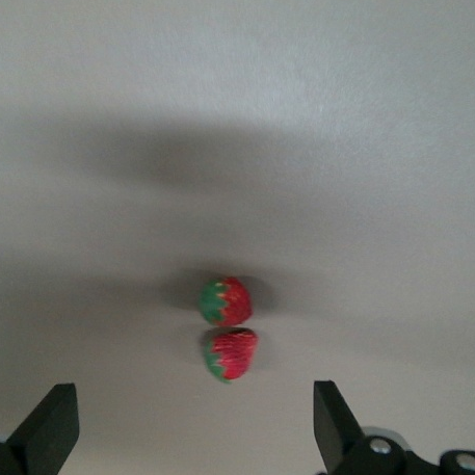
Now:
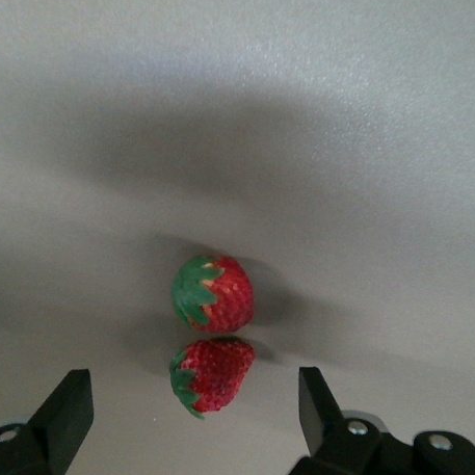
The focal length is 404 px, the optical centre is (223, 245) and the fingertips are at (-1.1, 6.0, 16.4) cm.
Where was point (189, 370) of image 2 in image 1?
[215, 353]
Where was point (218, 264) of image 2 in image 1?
[226, 283]
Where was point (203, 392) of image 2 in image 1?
[227, 366]
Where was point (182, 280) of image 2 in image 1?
[203, 295]
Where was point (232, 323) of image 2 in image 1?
[240, 318]
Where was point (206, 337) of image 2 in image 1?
[224, 330]
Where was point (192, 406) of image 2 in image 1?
[221, 377]
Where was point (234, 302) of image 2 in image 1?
[239, 305]
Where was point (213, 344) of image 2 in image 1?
[230, 335]
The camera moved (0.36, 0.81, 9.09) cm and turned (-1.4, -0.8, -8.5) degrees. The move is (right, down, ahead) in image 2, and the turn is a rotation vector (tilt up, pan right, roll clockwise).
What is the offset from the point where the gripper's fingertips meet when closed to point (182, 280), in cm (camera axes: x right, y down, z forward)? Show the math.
Same point in image 1: (203, 295)
Lens distortion: small
Without the rotation = (203, 295) rotated by (1.4, 0.8, 8.5) degrees = (202, 282)
Shift in x = 202 − 182 = 20 px
Pixels from centre = 202 − 223 = -21 px
Depth = (focal length × move right − pixels from centre × move ahead) ÷ shift = (404 × 0.36 − (-21) × 9.09) ÷ 20 = (145.44 − (-190.89)) ÷ 20 = 336.33 ÷ 20 = 16.8 cm
Right of the camera = (x − centre x) × depth ÷ focal length = (182 − 223) × 16.8 ÷ 404 = -1.7 cm
Down from the camera = (y − centre y) × depth ÷ focal length = (280 − 245) × 16.8 ÷ 404 = 1.5 cm
Offset = (right, down, depth) − fingertips = (-1.7, 1.5, 16.8) − (-1.1, 6.0, 16.4) = (-0.6, -4.5, 0.4) cm
Between the fingers? no
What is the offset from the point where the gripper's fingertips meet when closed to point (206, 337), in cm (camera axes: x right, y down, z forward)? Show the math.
Same point in image 1: (224, 330)
Lens distortion: small
Without the rotation = (224, 330) rotated by (1.4, 0.8, 8.5) degrees = (218, 319)
Shift in y = 319 − 337 = -18 px
Pixels from centre = 319 − 245 = 74 px
Depth = (focal length × move down − pixels from centre × move ahead) ÷ shift = (404 × 0.81 − 74 × 9.09) ÷ (-18) = (327.24 − 672.66) ÷ (-18) = -345.42 ÷ (-18) = 19.2 cm
Right of the camera = (x − centre x) × depth ÷ focal length = (206 − 223) × 19.2 ÷ 404 = -0.8 cm
Down from the camera = (y − centre y) × depth ÷ focal length = (337 − 245) × 19.2 ÷ 404 = 4.4 cm
Offset = (right, down, depth) − fingertips = (-0.8, 4.4, 19.2) − (-1.1, 6.0, 16.4) = (0.3, -1.6, 2.8) cm
Between the fingers? no
